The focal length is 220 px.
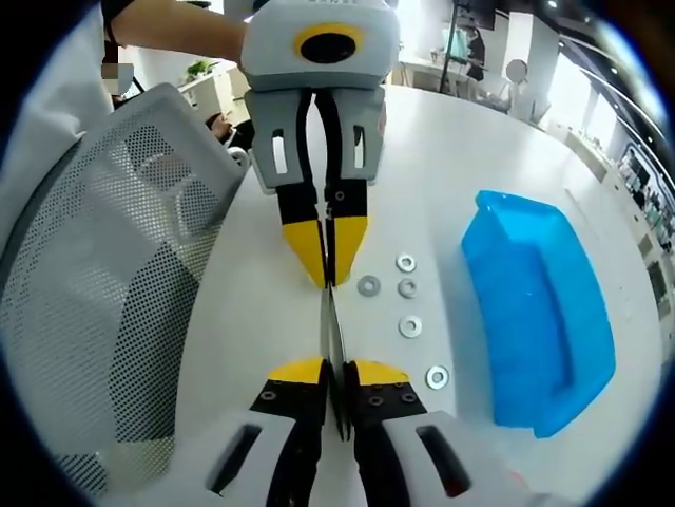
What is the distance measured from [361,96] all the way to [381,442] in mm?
159

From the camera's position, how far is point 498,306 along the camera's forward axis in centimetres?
11.6

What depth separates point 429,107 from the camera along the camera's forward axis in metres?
0.395

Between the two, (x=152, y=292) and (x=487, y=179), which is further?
(x=487, y=179)

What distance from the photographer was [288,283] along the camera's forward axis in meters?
0.153

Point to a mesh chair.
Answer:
(116, 275)

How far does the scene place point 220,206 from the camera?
21.2 cm

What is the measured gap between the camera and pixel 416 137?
285 millimetres

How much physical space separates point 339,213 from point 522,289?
0.116 meters

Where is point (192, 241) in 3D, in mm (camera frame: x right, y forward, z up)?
(-139, 179, 16)

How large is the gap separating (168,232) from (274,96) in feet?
0.497

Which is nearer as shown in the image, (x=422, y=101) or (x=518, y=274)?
(x=518, y=274)

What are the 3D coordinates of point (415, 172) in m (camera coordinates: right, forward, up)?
(0.085, 0.230, 0.097)

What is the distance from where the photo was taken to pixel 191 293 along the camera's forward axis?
6.39 inches

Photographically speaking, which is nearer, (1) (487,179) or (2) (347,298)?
(2) (347,298)

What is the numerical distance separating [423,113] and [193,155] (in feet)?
1.362

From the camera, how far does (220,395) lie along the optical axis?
4.19 inches

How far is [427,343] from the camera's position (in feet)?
0.419
